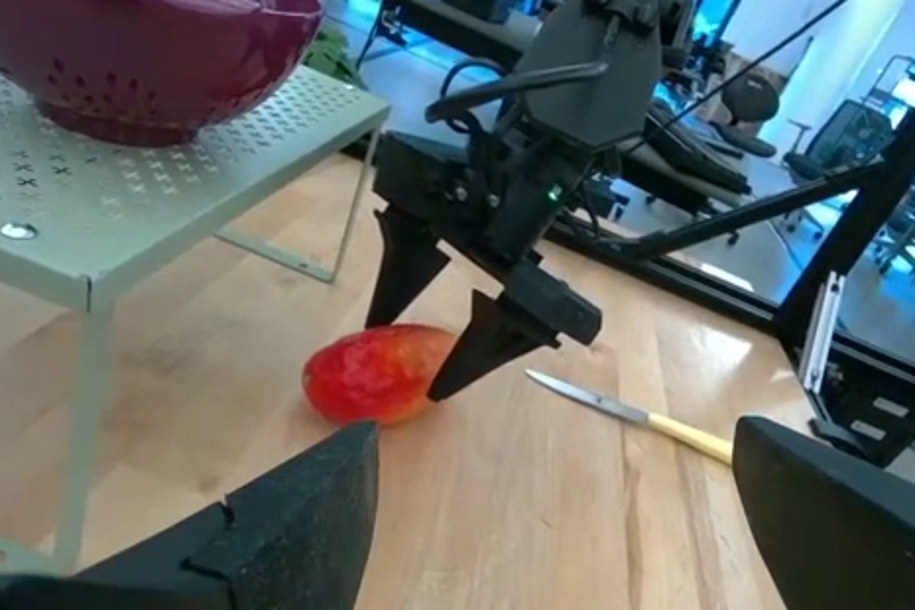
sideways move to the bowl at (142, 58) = left 13.1 centimetres
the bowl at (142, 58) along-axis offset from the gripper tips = 13.7 centimetres
